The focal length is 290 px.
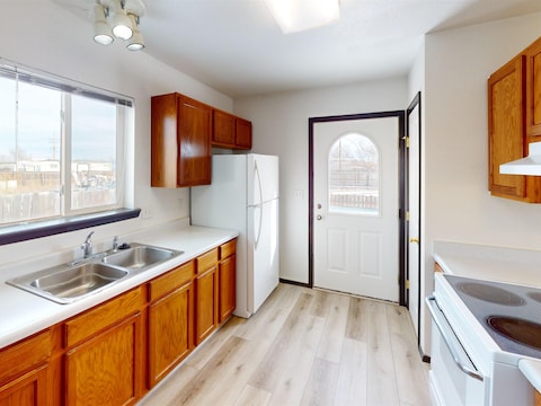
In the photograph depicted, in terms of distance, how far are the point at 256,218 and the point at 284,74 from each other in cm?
149

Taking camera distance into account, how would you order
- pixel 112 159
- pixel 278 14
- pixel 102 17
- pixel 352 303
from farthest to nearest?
pixel 352 303 → pixel 112 159 → pixel 278 14 → pixel 102 17

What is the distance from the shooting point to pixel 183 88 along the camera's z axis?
2890 millimetres

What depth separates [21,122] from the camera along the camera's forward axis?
63.5 inches

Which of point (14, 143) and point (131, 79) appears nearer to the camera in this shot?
point (14, 143)

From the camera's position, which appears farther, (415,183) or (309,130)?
(309,130)

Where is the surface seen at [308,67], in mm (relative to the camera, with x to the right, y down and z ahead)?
(343, -1280, 2784)

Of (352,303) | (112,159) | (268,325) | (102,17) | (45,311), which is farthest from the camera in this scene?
(352,303)

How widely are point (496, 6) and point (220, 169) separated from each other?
2260mm

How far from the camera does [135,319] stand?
1.60 m

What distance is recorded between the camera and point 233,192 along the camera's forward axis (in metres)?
2.80

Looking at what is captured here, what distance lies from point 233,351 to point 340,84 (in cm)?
290

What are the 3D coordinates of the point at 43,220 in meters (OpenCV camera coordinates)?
(-1.46, 0.11, 1.76)

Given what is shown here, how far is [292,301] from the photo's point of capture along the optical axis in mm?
3226

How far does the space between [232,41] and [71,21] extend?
1083 millimetres

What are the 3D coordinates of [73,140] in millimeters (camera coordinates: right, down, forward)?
(-1373, -435, 1922)

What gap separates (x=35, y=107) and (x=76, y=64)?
39 cm

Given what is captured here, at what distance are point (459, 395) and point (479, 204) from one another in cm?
125

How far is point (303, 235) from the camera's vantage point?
3.59 m

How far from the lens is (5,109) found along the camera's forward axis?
1.51m

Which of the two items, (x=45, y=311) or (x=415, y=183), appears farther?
(x=415, y=183)

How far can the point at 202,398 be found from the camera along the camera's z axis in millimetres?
1813

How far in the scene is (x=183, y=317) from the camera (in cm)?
204
